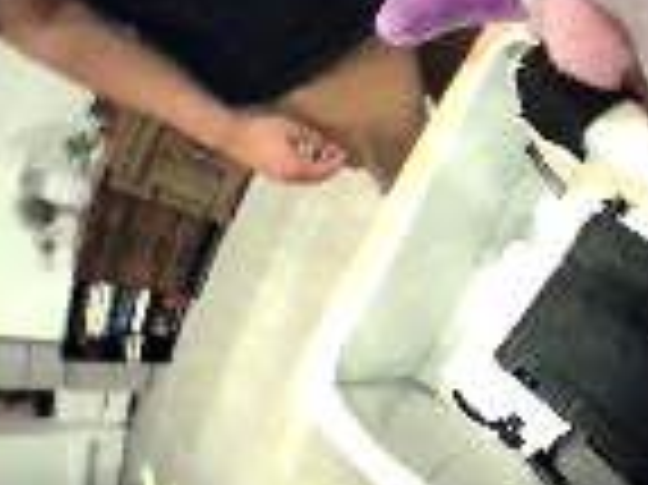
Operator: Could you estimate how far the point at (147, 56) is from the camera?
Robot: 34.8 cm
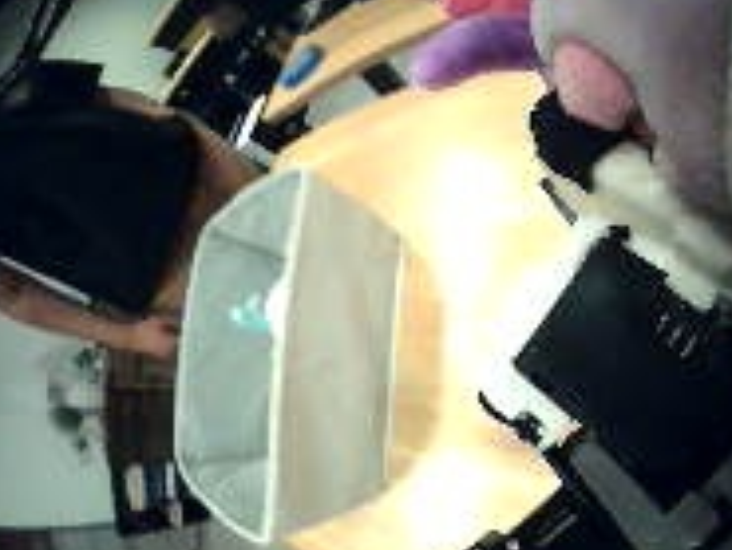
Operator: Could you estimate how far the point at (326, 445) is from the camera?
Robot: 22.6 cm
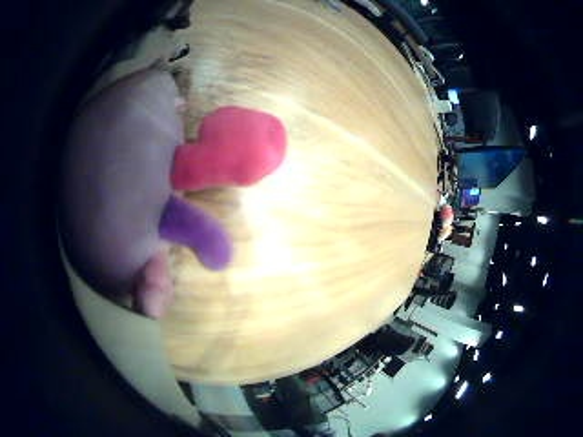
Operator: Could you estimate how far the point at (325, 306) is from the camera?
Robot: 10.7 cm
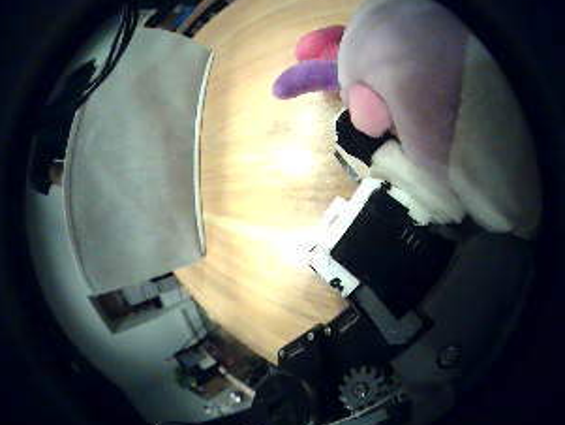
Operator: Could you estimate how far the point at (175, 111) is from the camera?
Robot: 10.8 cm
